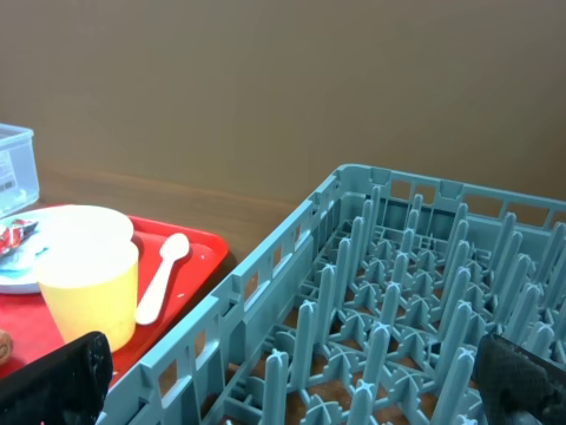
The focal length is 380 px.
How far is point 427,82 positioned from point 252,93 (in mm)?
261

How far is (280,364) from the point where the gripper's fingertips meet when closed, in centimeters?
13.9

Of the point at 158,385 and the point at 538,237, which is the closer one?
the point at 158,385

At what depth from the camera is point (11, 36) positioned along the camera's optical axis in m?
0.69

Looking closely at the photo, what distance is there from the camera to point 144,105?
66.4cm

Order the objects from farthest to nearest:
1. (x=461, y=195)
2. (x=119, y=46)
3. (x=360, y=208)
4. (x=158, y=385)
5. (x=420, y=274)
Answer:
(x=119, y=46), (x=360, y=208), (x=461, y=195), (x=420, y=274), (x=158, y=385)

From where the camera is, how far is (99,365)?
9.1cm

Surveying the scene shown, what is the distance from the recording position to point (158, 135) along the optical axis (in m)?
0.68

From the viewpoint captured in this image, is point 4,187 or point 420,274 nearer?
point 420,274

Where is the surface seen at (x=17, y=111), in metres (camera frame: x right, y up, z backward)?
(-0.511, 0.194, -0.743)

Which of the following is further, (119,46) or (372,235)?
(119,46)

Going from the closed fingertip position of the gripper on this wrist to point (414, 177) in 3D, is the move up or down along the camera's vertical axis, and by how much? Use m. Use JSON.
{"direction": "up", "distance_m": 0.082}

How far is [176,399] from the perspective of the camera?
0.755 ft

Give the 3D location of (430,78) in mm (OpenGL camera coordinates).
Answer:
(207, 187, -526)

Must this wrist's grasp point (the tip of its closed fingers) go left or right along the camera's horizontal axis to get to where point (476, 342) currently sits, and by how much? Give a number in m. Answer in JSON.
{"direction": "right", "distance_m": 0.182}

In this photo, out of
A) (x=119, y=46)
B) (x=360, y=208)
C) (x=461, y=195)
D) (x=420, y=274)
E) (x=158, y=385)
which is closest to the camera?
(x=158, y=385)

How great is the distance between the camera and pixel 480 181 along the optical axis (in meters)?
0.56

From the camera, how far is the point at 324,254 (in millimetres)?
484

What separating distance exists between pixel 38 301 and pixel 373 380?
0.33 metres

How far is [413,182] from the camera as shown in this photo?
0.51m

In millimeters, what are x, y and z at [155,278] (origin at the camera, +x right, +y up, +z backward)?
(-142, -73, -429)

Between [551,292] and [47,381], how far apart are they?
475 millimetres

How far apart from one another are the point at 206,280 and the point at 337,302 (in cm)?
14.5

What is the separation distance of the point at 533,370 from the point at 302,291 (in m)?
0.35

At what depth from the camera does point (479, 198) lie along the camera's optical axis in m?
0.51

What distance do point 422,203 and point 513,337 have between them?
233 mm

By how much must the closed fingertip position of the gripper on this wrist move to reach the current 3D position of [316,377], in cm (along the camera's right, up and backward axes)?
(2.5, -9.8, -21.3)
